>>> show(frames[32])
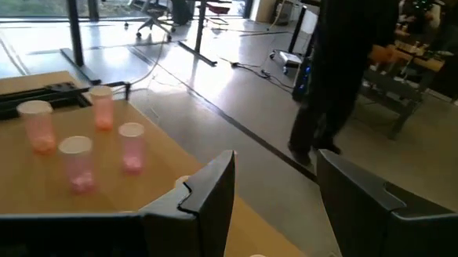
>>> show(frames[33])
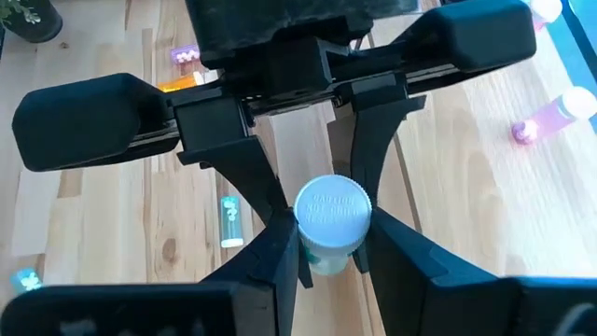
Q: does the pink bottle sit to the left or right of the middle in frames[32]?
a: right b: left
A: b
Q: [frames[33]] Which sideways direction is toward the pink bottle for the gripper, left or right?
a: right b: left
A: a
